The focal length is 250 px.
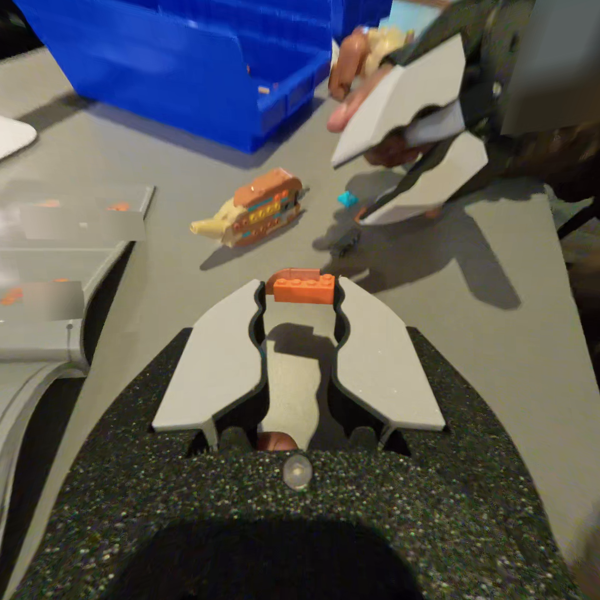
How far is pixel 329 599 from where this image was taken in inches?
1.43

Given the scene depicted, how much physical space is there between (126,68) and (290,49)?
0.713 feet

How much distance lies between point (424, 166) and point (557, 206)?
5.164 feet

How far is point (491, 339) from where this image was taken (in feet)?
0.630

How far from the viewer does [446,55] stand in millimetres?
134

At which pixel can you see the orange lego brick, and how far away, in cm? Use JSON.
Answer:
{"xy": [303, 291], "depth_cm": 13.2}

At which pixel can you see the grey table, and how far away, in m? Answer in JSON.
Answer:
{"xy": [500, 362], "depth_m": 0.183}

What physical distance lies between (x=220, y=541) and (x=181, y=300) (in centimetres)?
17.1

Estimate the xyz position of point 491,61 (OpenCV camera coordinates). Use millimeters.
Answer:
(107, -133, 140)

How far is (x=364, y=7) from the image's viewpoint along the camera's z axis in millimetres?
478

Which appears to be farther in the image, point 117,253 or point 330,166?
point 330,166

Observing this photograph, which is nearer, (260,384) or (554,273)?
(260,384)

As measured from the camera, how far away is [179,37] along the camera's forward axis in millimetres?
218

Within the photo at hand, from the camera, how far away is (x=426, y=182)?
15.1cm

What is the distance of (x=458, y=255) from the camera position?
235mm

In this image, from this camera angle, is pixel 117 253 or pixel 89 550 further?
pixel 117 253

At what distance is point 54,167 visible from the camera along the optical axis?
25.5 centimetres

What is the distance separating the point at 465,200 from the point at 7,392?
1.282 feet

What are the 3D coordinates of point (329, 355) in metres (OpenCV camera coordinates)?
(0.020, 0.039, 0.176)
